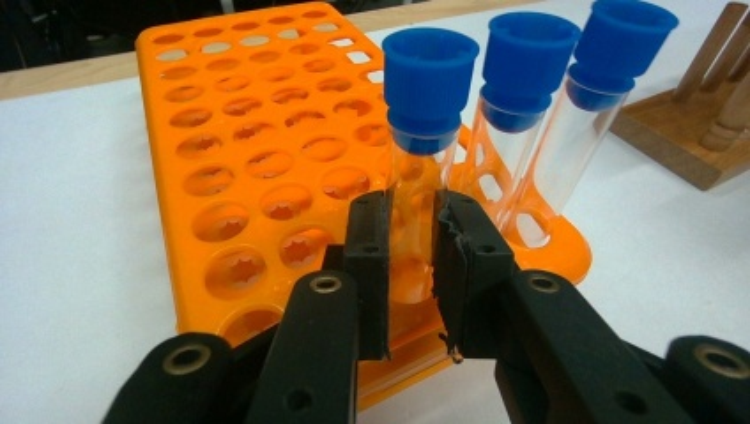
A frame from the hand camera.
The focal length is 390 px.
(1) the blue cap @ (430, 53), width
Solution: 1.3 cm.
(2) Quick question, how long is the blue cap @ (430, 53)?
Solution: 1.9 cm.
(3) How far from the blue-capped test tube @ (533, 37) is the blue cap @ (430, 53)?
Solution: 2.7 cm.
